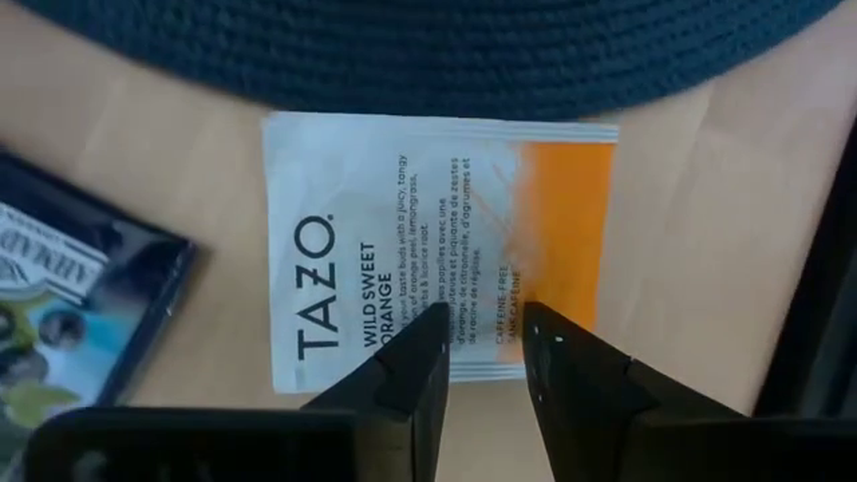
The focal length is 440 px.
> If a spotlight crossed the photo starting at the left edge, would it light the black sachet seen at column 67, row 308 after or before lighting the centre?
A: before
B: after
A
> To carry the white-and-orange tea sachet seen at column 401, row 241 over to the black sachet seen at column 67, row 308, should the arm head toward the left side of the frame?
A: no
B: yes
B
